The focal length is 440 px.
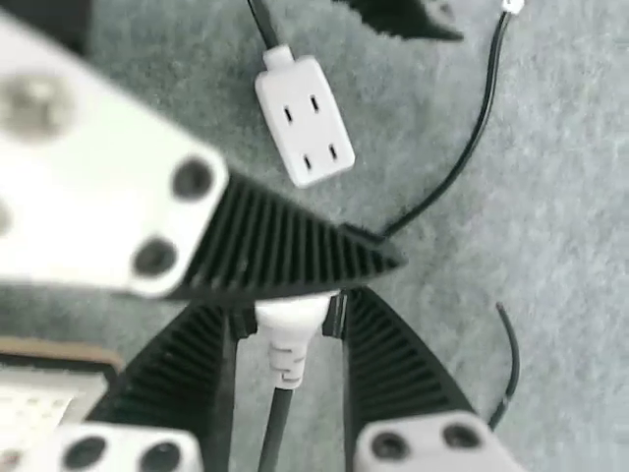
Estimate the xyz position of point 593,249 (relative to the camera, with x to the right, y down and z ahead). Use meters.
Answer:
(0.157, 0.008, 0.260)

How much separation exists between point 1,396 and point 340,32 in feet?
0.75

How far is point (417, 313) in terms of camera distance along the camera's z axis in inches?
9.76

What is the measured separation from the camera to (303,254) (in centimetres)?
9.5

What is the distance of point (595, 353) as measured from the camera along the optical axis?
27.9 centimetres

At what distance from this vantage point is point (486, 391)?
270 mm

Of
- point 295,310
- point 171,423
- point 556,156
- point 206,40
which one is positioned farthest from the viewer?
point 556,156

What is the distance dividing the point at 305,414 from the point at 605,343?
0.19m

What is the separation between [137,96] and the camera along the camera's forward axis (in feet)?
0.64

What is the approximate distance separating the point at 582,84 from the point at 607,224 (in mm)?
82

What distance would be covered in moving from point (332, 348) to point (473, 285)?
8.7cm

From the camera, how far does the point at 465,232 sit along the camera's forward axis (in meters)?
0.24

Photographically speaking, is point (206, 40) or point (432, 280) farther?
point (432, 280)

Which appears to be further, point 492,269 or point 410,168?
point 492,269

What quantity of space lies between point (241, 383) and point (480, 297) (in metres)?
0.14

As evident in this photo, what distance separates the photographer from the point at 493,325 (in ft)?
0.85

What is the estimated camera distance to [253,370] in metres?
0.24

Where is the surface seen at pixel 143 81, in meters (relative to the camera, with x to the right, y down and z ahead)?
(-0.078, -0.068, 0.194)

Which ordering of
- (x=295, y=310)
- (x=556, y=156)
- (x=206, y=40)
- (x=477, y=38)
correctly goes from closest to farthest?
(x=295, y=310), (x=206, y=40), (x=477, y=38), (x=556, y=156)

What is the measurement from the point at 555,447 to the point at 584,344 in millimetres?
74

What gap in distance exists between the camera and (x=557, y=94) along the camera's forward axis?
0.23 metres

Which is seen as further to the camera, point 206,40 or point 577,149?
point 577,149

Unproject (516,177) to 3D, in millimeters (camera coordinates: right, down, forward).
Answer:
(104, -32, 239)
